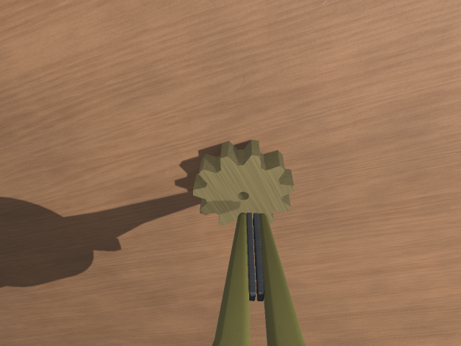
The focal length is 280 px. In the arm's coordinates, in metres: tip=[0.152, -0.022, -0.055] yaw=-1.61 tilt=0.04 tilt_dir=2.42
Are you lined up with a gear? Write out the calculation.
Gear: at (245, 179)
Going straight down, the gripper lands at: (251, 197)
Offset right in the picture ≈ -0.003 m
Offset up in the picture ≈ 0.012 m
Picture right, in the arm's axes = (cos(yaw), sin(yaw)) = (cos(-1.61), sin(-1.61)) = (-0.039, -0.999)
Picture up, in the arm's axes = (-sin(yaw), cos(yaw)) = (0.999, -0.039)
Move = offset right × picture right + offset up × picture up = -0.003 × (-0.039, -0.999) + 0.012 × (0.999, -0.039) = (0.012, 0.003) m
New position = tip + move = (0.152, -0.022) + (0.012, 0.003) = (0.164, -0.019) m
Distance to move = √(0.012² + 0.003²) = 0.012 m
Lined up (within 0.02 m)? 0.012 < 0.02, so yes
